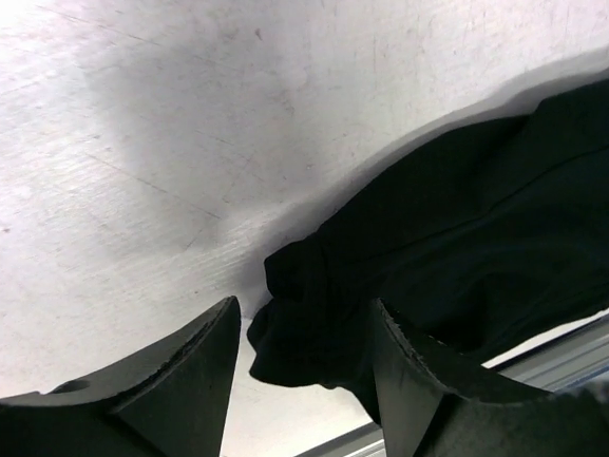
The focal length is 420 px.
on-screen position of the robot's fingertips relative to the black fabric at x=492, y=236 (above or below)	Below.
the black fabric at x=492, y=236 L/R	Right.
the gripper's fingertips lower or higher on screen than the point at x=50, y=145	Lower.
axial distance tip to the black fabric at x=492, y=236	4.8 cm.
